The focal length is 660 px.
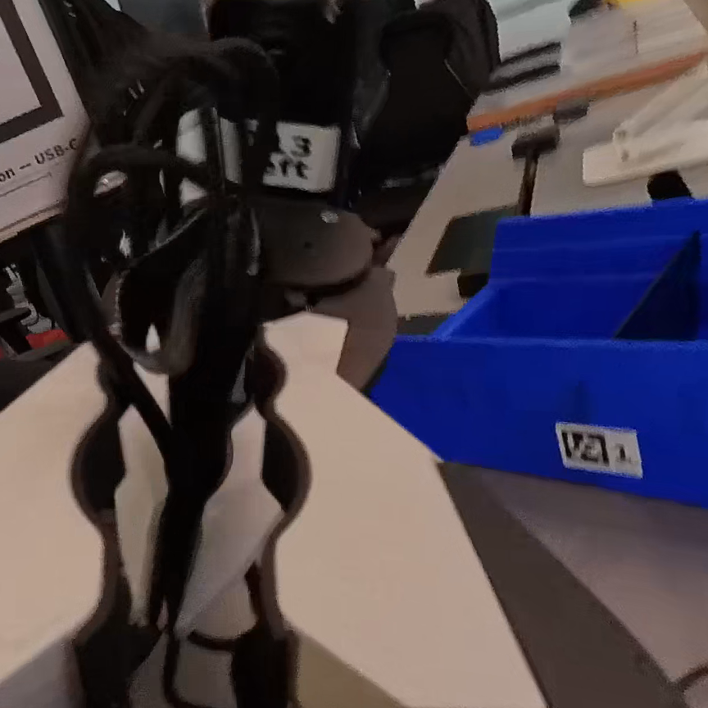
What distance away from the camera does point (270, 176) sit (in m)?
0.234

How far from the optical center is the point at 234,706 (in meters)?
0.318

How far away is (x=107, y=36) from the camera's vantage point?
1.374 m

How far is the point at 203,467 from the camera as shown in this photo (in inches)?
5.58

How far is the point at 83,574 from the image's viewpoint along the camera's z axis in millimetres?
69

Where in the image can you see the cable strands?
[190,288]

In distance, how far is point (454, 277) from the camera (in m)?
0.863
